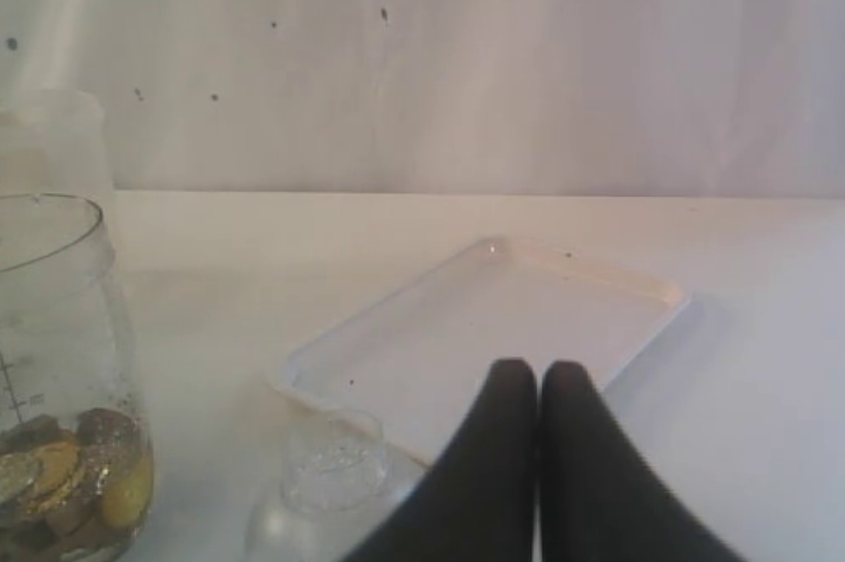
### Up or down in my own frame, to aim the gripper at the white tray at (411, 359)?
down

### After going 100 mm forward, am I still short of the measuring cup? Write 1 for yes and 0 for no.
1

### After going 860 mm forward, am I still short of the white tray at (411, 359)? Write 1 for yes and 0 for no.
0

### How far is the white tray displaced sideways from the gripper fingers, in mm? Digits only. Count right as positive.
-68

